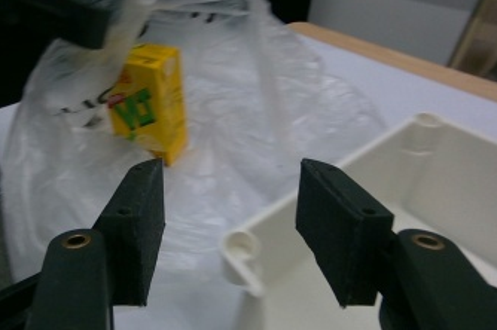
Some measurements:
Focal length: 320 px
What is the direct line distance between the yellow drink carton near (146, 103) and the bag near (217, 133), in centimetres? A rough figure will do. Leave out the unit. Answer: 10
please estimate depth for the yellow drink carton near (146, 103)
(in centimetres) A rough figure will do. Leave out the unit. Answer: 28
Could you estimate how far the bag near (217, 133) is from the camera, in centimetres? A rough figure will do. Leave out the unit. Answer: 35
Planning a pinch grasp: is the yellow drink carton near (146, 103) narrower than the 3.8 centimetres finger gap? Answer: No
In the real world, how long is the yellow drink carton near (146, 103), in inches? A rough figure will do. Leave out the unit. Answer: 4
